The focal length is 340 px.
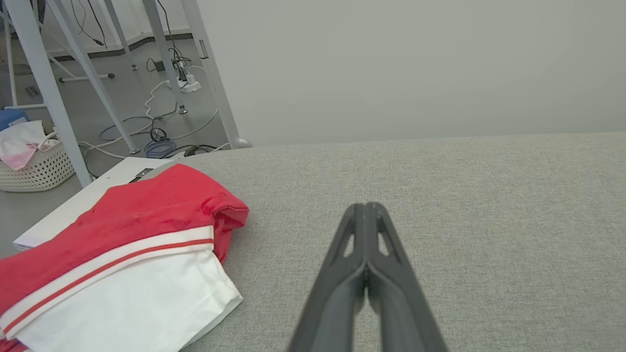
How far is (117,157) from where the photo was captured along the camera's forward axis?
1342 mm

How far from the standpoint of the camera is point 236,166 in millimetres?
454

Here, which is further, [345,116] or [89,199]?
[89,199]

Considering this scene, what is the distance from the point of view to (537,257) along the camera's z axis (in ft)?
0.802

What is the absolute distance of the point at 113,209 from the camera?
1.081 ft

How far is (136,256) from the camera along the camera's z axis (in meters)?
0.256

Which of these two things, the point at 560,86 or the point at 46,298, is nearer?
the point at 46,298

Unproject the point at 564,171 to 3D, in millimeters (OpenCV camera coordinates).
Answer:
(273, -6, 329)

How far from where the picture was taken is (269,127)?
750 mm

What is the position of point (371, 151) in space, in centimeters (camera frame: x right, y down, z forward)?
(7.7, -3.3, 43.4)

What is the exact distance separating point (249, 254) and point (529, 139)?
37.9 cm

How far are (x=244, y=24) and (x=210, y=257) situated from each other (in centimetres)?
50.0

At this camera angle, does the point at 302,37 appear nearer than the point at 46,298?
No

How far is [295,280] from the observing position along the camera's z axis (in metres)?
0.271

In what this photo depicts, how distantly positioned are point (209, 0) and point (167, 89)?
5.040 ft

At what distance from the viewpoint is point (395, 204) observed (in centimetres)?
32.5

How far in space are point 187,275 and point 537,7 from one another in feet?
2.106

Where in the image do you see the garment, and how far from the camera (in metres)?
(114, 277), 0.255 metres

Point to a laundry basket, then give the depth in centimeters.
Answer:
[32,177], 115.1 centimeters
